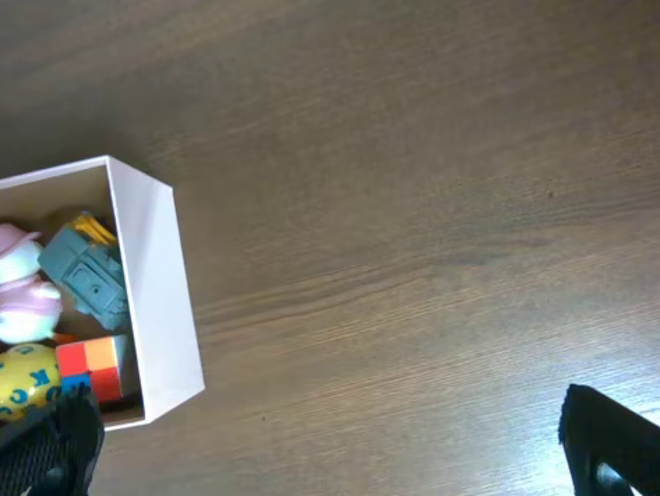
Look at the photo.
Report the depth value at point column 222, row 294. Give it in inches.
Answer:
Looks like 16.0 inches.
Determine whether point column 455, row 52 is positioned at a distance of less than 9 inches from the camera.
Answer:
nope
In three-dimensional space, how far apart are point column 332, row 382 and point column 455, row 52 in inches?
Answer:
~12.3 inches
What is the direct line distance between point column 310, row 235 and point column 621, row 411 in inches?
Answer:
I'd say 13.2 inches.
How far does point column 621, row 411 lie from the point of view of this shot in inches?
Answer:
3.1 inches from the camera.
